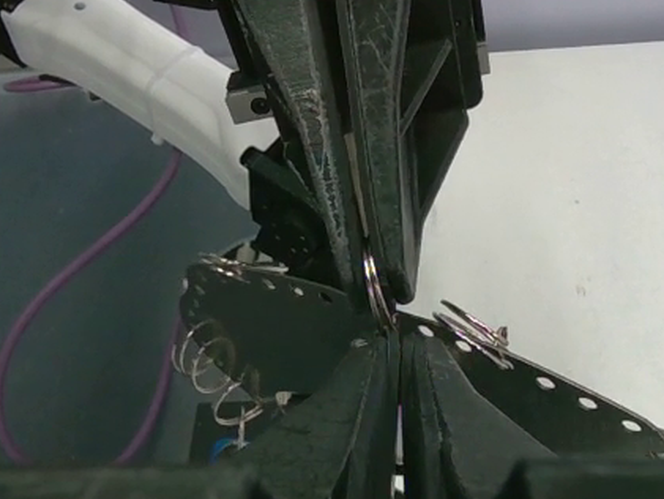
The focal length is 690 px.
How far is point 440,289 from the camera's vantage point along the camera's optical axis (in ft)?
1.677

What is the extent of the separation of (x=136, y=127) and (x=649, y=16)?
20.08 inches

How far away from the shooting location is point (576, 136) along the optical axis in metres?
0.581

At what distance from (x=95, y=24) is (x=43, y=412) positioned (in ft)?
0.880

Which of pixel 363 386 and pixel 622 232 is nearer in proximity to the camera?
pixel 363 386

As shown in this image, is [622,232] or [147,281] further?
[147,281]

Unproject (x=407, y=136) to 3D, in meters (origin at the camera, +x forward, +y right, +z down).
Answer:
(0.161, 0.018, -0.026)

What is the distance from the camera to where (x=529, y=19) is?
0.660 meters

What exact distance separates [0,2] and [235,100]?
309mm

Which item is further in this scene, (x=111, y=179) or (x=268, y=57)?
(x=111, y=179)

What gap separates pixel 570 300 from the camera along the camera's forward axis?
1.589ft

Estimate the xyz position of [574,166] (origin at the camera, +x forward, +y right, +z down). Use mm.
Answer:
(561, 206, -70)

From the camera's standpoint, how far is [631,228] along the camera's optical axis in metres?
0.514

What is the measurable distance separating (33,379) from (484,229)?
35.6cm

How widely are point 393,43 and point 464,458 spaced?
95 millimetres

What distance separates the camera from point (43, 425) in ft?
1.637

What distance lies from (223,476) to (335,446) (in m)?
0.049

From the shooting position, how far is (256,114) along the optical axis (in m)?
0.212

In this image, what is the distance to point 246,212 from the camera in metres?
0.590

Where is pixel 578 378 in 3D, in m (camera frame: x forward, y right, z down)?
(0.447, 0.167, 0.087)

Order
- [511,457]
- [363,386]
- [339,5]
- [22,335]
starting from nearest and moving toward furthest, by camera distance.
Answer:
[511,457]
[363,386]
[339,5]
[22,335]

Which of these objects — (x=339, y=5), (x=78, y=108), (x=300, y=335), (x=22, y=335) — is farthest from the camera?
(x=78, y=108)

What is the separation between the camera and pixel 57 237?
609mm
